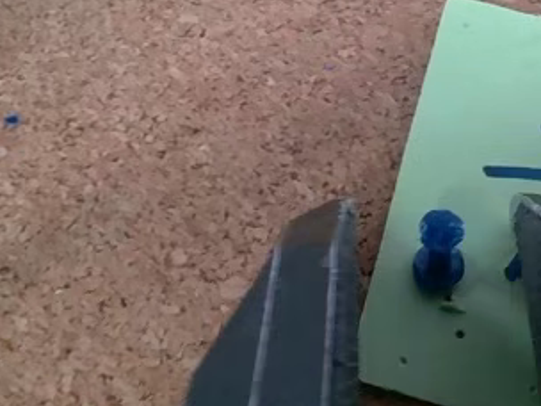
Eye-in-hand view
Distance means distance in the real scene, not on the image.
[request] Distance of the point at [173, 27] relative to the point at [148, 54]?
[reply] 0.008 m
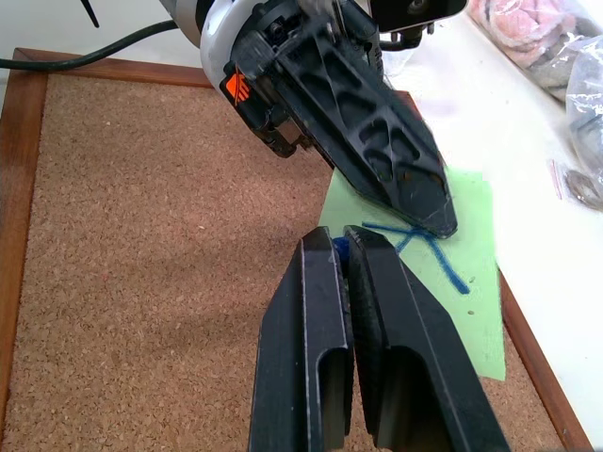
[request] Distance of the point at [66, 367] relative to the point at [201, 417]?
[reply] 0.059 m
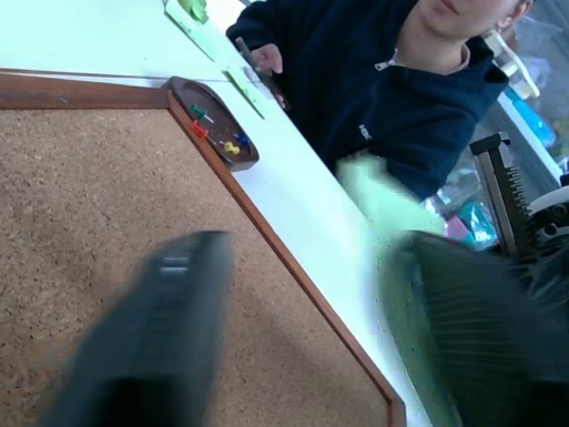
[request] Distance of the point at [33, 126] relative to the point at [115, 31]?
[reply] 0.196 m
